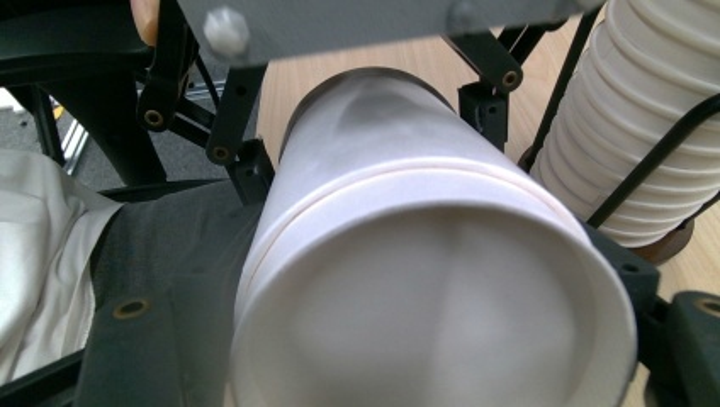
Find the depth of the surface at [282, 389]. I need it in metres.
0.069
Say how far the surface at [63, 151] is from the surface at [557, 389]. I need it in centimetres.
149.1
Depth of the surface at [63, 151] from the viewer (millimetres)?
1172
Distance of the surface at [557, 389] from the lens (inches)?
2.8
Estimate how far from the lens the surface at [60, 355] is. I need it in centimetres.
24.0
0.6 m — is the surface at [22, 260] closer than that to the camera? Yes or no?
yes
